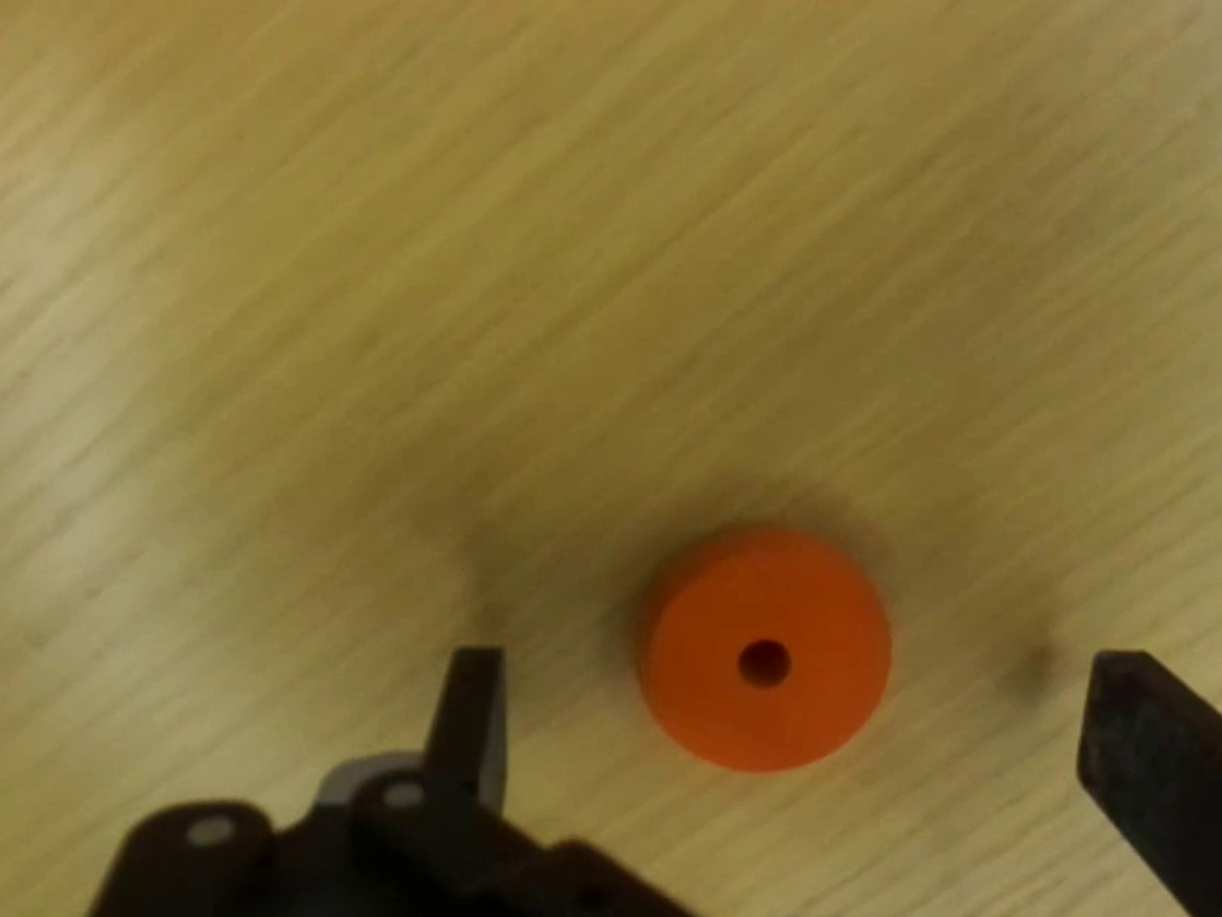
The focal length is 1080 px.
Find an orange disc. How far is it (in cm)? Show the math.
Position in the image: (763, 654)
Edges: (639, 648), (890, 648)
Size in pixels = 890 − 639 = 251 px
Actual size ≈ 3.6 cm
Depth = focal length × actual size ÷ size in pixels = 1080 × 3.6 ÷ 251 = 15.5 cm
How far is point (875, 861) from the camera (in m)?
0.180
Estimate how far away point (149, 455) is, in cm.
15.3
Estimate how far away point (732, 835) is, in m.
0.177
